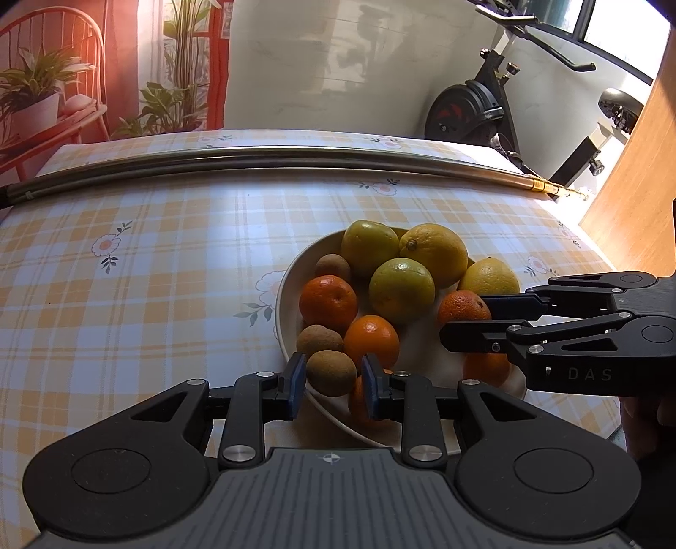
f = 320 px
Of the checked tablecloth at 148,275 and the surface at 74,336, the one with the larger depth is the checked tablecloth at 148,275.
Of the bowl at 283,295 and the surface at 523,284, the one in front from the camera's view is the bowl at 283,295.
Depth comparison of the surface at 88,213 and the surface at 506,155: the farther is the surface at 506,155.
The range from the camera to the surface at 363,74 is 1.23 m.
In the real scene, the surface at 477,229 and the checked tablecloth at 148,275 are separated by 0.36 m, point to point.
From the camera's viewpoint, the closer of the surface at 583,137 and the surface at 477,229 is the surface at 477,229.
